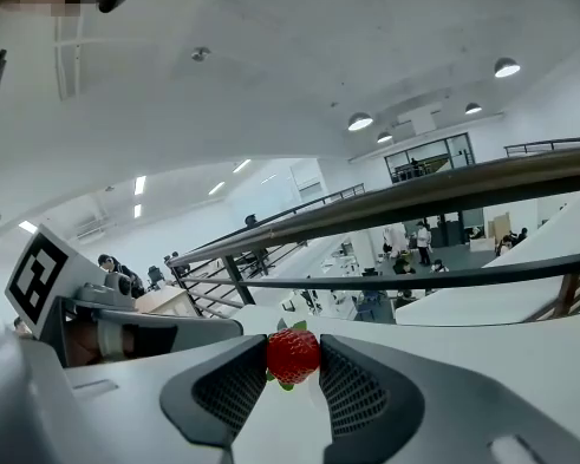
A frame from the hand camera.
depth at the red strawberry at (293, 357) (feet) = 0.3
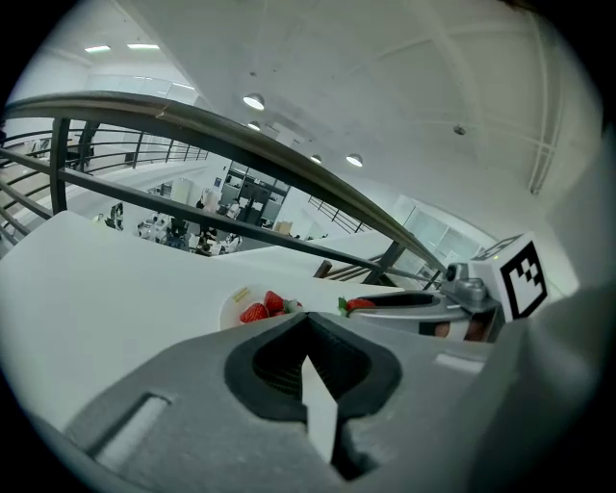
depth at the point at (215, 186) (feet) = 20.5
